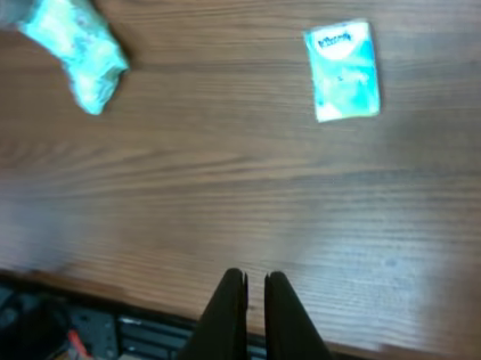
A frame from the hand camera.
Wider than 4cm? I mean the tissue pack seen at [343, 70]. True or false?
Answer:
True
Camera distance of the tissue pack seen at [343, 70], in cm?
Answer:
The tissue pack seen at [343, 70] sits about 29.0cm away.
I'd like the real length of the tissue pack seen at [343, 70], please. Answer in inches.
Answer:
Maybe 2.9in.
